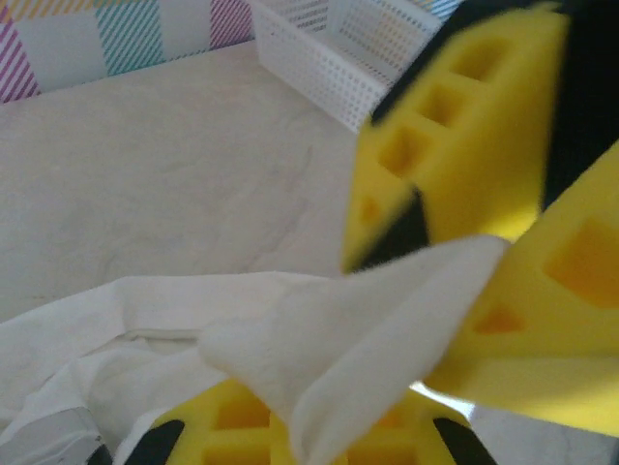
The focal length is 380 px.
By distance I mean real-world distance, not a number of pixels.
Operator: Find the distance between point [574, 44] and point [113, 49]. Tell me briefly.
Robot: Around 56.2 cm.
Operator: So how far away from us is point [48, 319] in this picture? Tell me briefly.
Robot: 31.0 cm from the camera.
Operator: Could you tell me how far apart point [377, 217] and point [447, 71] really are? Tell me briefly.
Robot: Close to 3.5 cm.
